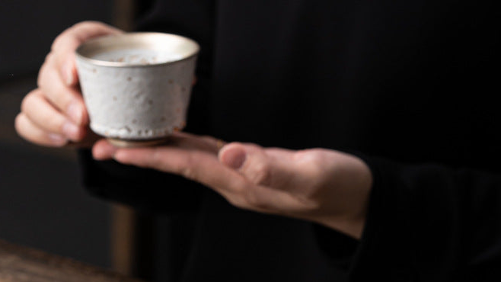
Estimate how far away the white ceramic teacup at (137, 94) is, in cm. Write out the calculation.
Edges: (75, 61), (197, 61)
Physical span ~ 8.4 cm
Span in pixels = 197 - 75 = 122 px
Focal length ~ 2570 px
Depth = focal length * physical span / span in pixels = 2570 * 8.4 / 122 = 177.0 cm
